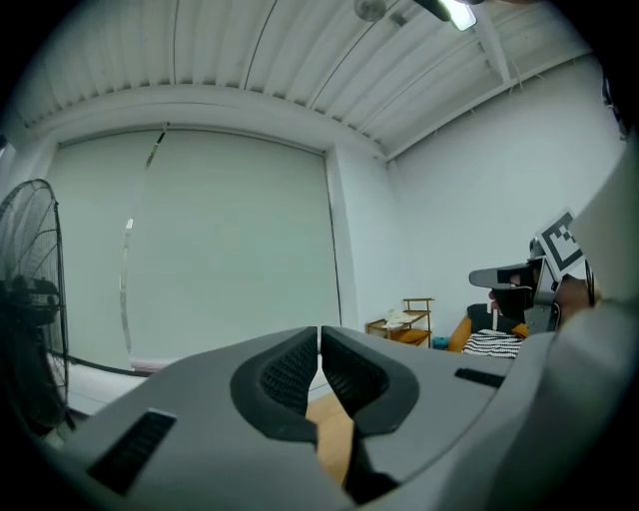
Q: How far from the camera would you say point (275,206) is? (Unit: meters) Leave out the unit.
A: 1.42
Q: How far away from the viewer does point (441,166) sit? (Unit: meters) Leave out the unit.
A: 1.61
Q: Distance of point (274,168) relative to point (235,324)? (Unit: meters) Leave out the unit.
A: 1.59
